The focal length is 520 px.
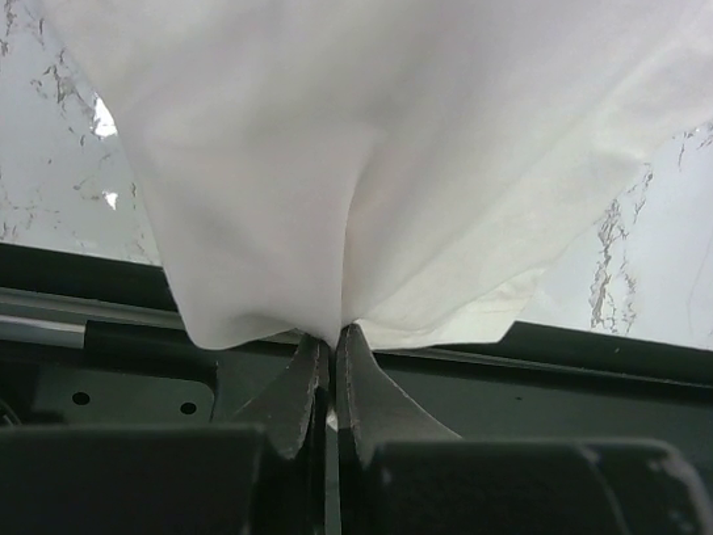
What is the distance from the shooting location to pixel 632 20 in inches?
6.56

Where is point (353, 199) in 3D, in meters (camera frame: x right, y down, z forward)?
(-0.001, -0.021, 0.162)

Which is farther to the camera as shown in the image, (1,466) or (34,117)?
(34,117)

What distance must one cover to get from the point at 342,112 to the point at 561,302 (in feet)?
0.45

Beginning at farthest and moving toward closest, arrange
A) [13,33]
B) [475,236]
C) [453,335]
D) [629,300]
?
1. [629,300]
2. [453,335]
3. [475,236]
4. [13,33]

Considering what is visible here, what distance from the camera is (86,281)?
183 mm

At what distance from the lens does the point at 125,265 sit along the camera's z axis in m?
0.18

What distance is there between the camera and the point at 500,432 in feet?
0.86

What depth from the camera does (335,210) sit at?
15.9 cm

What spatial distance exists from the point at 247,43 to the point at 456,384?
0.17m

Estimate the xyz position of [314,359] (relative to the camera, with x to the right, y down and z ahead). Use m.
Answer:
(-0.009, 0.020, 0.112)

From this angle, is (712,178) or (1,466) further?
(712,178)

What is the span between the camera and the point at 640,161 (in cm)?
19.8

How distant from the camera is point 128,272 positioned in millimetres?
184

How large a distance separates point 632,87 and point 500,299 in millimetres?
88

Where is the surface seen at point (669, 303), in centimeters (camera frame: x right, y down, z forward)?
(15.0, 1.7, 25.0)

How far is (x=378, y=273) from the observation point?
0.542 ft

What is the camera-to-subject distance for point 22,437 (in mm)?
34

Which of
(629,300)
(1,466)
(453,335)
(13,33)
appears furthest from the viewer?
(629,300)

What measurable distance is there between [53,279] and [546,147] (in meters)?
0.18

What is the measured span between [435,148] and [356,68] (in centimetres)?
3.5

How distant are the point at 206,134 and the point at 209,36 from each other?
2.8 centimetres

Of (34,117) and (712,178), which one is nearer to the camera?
(34,117)
